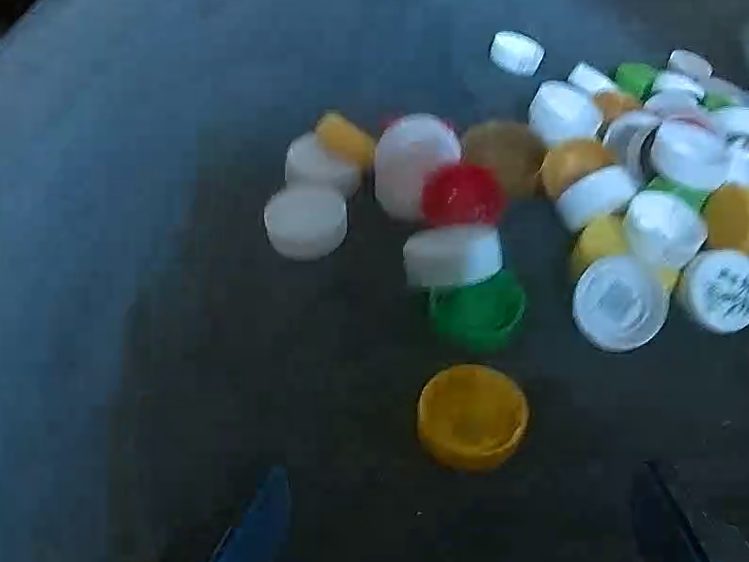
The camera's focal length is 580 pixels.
The green cap at pixel (477, 311) lies at roughly eighteen centimetres from the camera.
The real-world width of the green cap at pixel (477, 311) is close to three centimetres.
Depth comparison of the lone yellow cap at pixel (472, 415) and the grey blanket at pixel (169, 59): the farther is the grey blanket.
The distance from the lone yellow cap at pixel (472, 415) to the green cap at pixel (477, 311) is four centimetres.
